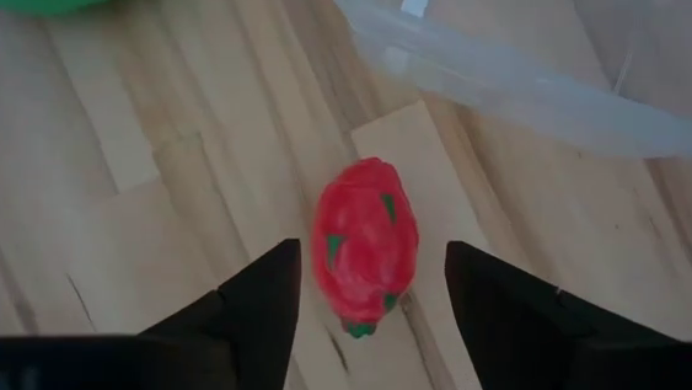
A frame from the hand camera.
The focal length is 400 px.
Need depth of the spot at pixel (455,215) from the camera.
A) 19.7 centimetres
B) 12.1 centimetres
A
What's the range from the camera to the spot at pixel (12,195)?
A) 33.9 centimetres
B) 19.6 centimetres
B
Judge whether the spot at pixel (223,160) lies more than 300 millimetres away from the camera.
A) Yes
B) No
B
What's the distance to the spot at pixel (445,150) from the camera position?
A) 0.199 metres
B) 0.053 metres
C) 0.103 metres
A
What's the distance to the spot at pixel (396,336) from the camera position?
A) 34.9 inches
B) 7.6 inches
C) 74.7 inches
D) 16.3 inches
B
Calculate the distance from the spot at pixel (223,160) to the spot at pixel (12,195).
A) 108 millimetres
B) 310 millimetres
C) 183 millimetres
A
